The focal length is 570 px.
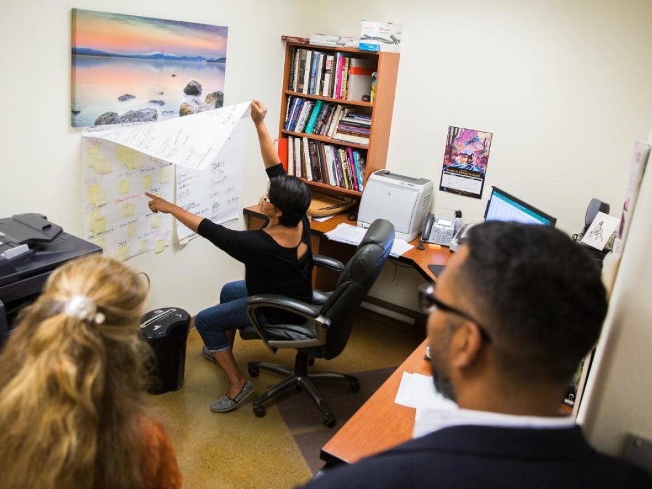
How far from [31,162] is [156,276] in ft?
3.28

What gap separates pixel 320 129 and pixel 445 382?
293cm

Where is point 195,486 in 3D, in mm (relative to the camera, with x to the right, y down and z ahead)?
(-538, 993, 2328)

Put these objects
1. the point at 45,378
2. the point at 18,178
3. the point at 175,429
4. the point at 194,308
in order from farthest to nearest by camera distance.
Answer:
the point at 194,308, the point at 18,178, the point at 175,429, the point at 45,378

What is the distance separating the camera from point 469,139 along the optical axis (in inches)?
137

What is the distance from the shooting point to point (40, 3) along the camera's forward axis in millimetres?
2175

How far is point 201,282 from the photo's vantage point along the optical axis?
11.6ft

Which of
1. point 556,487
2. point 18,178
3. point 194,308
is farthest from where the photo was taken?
point 194,308

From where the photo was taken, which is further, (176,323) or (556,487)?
(176,323)

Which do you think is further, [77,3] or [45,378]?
[77,3]

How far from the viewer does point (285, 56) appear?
3678mm

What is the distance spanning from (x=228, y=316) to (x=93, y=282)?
174 centimetres

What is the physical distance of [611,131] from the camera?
122 inches

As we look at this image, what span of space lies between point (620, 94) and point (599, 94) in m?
0.10

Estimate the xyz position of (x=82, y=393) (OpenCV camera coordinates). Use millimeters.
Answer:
(-431, 265, 1004)

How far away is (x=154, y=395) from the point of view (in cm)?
289

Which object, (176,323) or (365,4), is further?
(365,4)

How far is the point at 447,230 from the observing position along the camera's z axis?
346 cm

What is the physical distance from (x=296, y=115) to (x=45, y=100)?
69.1 inches

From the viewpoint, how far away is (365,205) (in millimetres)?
3533

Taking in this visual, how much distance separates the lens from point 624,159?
3.11 metres

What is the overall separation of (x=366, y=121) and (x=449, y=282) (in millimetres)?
2755

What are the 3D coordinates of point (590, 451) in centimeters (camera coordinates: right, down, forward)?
(38, 30, 82)
